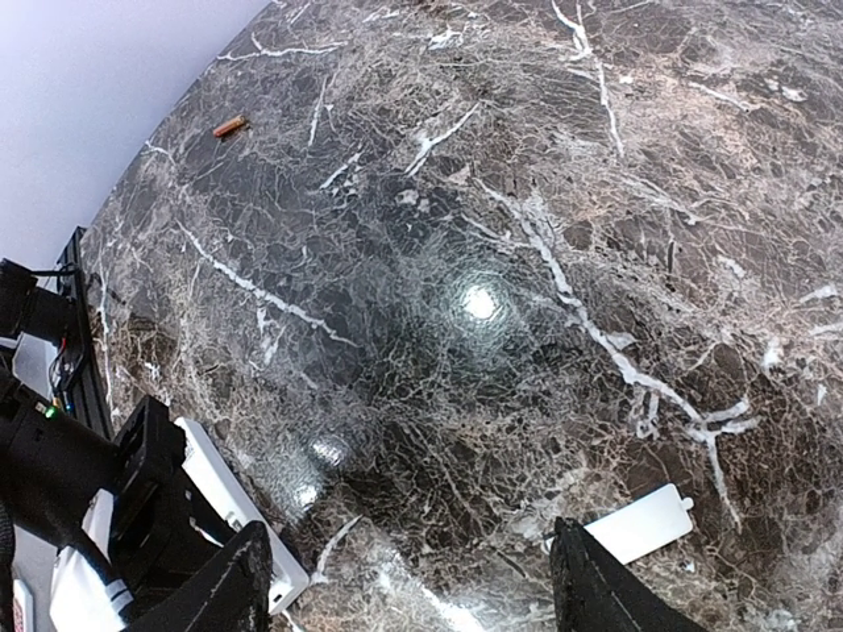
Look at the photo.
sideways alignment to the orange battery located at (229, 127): 18.9 centimetres left
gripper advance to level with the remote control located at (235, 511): 10.4 centimetres
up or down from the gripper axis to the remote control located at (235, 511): down
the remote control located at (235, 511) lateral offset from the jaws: 10.5 centimetres left
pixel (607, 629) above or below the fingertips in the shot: below
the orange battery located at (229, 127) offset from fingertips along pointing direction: 39.8 centimetres
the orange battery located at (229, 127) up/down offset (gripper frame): 8.6 centimetres up
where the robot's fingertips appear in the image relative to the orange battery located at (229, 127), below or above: below
